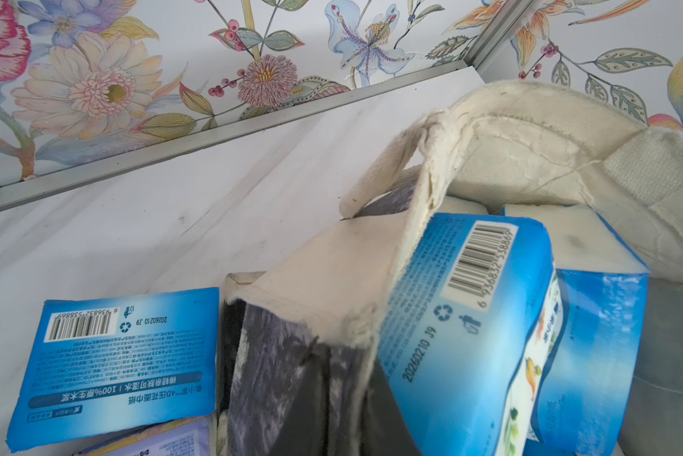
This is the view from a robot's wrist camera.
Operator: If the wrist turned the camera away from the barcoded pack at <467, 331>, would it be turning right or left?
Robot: Left.
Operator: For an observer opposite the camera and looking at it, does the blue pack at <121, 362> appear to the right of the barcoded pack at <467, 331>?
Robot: Yes.
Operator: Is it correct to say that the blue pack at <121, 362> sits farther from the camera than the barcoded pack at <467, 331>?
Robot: Yes.
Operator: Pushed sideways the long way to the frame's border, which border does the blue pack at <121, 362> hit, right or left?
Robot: Right.
